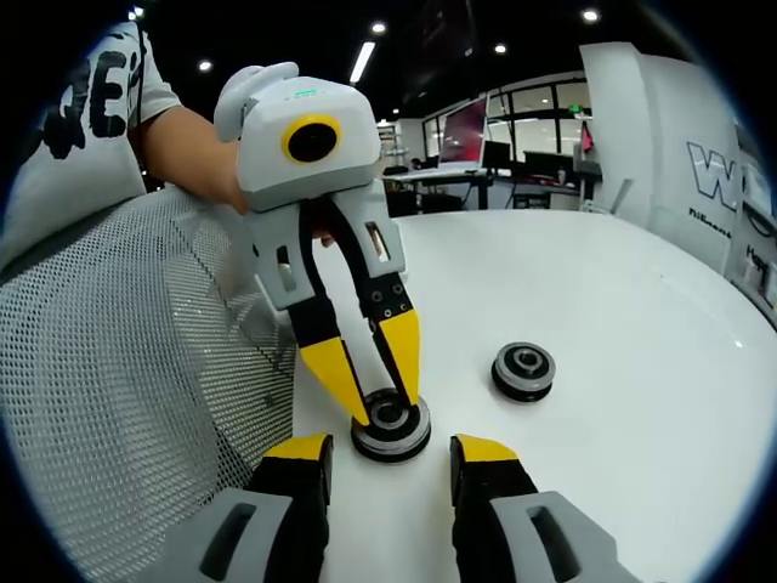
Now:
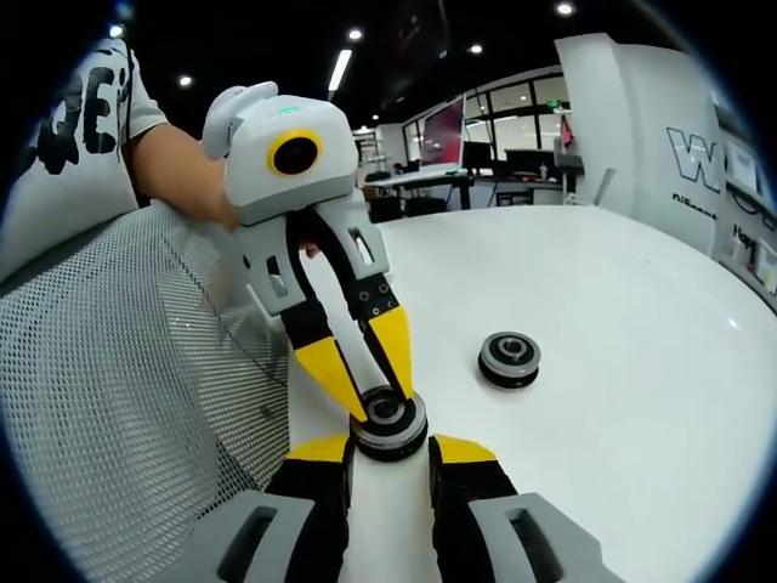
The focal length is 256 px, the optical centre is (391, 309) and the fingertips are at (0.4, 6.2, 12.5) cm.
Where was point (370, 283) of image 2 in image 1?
[384, 282]
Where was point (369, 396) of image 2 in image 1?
[373, 399]
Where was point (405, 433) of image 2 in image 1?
[408, 439]
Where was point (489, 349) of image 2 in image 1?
[504, 359]
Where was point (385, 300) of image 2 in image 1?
[398, 302]
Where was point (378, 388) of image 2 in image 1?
[383, 390]
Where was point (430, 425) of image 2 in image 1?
[433, 433]
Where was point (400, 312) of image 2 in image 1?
[412, 316]
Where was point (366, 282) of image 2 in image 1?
[379, 281]
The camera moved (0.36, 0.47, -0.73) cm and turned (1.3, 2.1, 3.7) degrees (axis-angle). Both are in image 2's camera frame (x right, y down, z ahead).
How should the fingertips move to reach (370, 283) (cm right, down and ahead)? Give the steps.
Same point in image 1: (384, 282)
Lens distortion: small
Corrected for the turn = (384, 282) rotated by (-1.3, -2.1, -3.7) degrees = (373, 289)
Shift in y = 289 − 283 = 6 px, too small to triangulate
Depth by eye ≈ 13.9 cm
Right of the camera = (x − centre x) × depth ÷ focal length = (370 − 391) × 13.9 ÷ 256 = -1.1 cm
Down from the camera = (y − centre y) × depth ÷ focal length = (283 − 309) × 13.9 ÷ 256 = -1.4 cm
Offset = (right, down, depth) − fingertips = (-1.1, -1.4, 13.9) − (0.4, 6.2, 12.5) = (-1.5, -7.6, 1.4) cm
Between the fingers? no
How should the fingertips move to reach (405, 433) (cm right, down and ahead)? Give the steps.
Same point in image 1: (408, 439)
Lens distortion: too large to triangulate
Depth by eye ≈ 11.9 cm
Right of the camera ≈ 0.8 cm
Down from the camera ≈ 6.3 cm
Offset = (right, down, depth) − fingertips = (0.8, 6.3, 11.9) − (0.4, 6.2, 12.5) = (0.4, 0.1, -0.6) cm
Between the fingers? yes
